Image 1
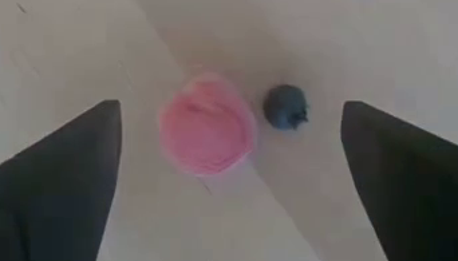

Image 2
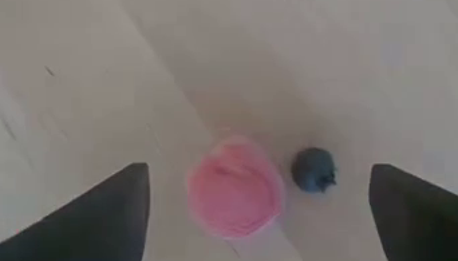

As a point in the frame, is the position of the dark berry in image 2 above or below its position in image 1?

below

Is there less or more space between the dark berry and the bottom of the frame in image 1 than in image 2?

more

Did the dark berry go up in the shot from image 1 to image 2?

no

